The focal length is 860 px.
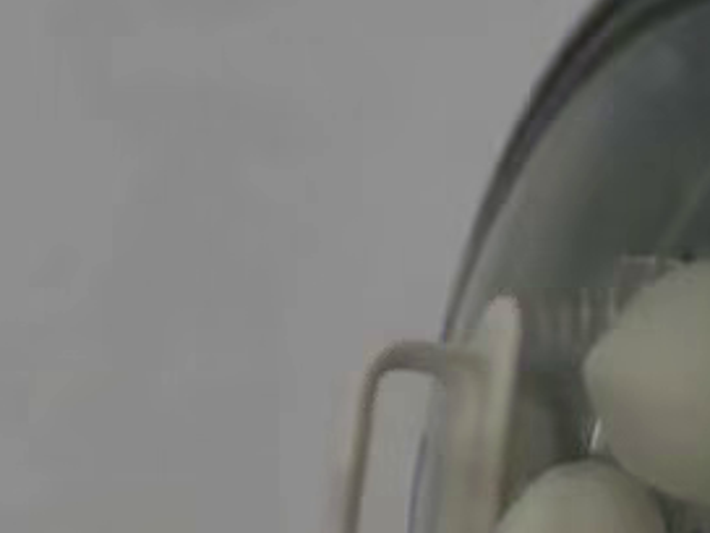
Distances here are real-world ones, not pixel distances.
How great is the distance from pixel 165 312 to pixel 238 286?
53 mm

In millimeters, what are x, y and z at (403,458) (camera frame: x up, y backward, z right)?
(-127, -573, 31)

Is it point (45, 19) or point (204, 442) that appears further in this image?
point (45, 19)

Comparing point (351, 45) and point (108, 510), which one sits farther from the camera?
point (351, 45)

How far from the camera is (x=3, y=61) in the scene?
60.3cm

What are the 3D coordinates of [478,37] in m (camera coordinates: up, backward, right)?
(0.159, -0.656, 0.083)

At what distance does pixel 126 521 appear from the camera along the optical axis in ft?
1.756

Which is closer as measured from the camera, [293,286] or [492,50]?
[293,286]

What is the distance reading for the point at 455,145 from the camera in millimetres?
634

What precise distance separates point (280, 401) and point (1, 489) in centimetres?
19.7

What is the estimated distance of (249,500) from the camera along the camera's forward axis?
547 millimetres

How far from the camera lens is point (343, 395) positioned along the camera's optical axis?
1.898ft

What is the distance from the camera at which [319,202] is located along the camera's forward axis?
0.609 m

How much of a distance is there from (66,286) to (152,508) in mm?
163

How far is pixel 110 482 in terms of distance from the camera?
540mm

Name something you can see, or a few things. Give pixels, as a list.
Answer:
- cover handle (411, 492)

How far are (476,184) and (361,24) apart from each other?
5.55 inches

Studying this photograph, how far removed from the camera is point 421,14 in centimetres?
65.5
